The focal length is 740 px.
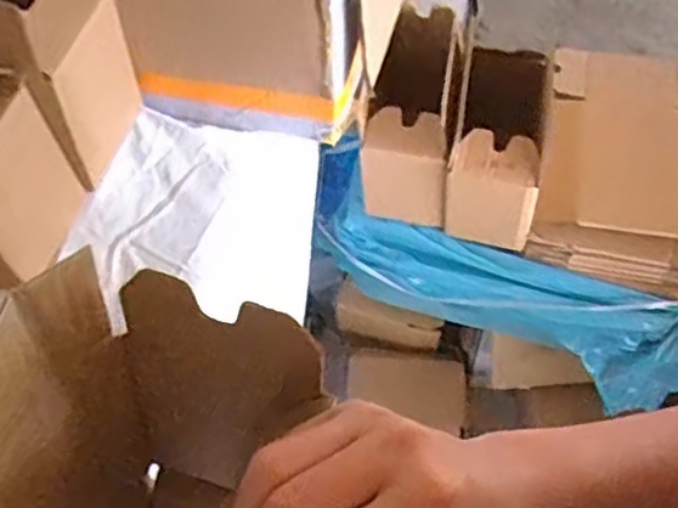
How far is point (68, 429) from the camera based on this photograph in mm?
316

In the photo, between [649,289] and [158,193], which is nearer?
[158,193]

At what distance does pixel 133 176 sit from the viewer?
61.4 cm

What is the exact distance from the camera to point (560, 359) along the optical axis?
1.05m

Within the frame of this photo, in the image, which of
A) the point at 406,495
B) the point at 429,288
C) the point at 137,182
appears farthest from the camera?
the point at 429,288

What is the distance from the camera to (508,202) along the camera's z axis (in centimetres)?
80.4

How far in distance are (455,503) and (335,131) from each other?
17.61 inches

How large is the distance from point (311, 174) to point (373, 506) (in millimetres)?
659

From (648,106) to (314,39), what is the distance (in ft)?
1.59

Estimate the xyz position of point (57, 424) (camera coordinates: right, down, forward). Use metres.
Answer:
(-0.114, 0.071, 0.307)

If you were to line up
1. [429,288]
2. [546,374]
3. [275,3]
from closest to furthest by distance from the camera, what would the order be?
[275,3], [429,288], [546,374]

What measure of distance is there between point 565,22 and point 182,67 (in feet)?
4.75

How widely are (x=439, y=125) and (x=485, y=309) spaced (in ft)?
0.78

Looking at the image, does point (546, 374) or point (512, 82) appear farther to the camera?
point (546, 374)

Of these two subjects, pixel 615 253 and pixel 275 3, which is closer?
pixel 275 3

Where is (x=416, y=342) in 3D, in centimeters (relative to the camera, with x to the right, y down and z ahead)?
(12.1, 13.8, 112.7)

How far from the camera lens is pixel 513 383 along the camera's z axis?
3.537 feet

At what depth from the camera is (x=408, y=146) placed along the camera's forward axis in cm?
80.3

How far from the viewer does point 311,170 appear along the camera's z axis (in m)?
0.86

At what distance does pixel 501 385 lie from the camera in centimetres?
108.2

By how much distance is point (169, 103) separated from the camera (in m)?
0.65

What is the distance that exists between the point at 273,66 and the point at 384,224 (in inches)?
13.50

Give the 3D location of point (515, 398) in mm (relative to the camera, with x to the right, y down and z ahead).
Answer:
(268, 217, 1082)
